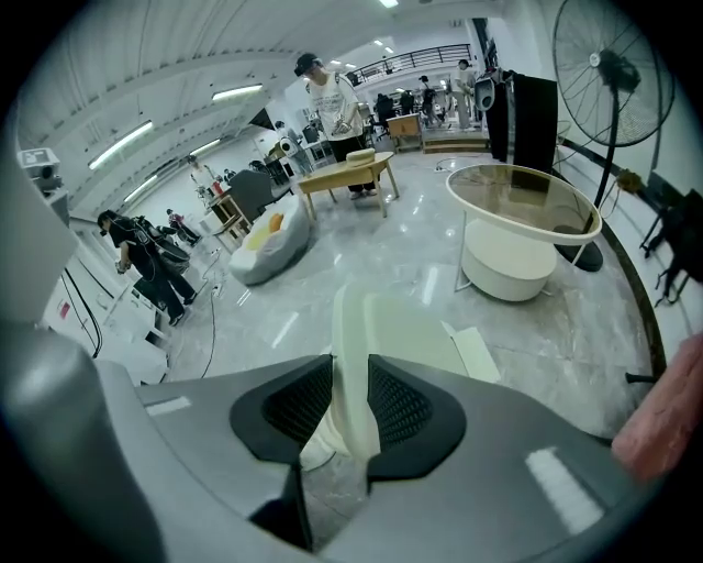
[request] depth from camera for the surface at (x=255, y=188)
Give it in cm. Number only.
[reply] 142.0
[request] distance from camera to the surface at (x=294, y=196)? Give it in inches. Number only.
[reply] 51.1
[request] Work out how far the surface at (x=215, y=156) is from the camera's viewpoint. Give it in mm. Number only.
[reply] 4166
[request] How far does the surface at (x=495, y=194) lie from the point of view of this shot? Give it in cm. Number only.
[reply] 62.5
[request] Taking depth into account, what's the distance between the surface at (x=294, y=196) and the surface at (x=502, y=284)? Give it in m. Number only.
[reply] 1.509
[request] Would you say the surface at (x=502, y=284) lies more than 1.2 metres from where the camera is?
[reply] No
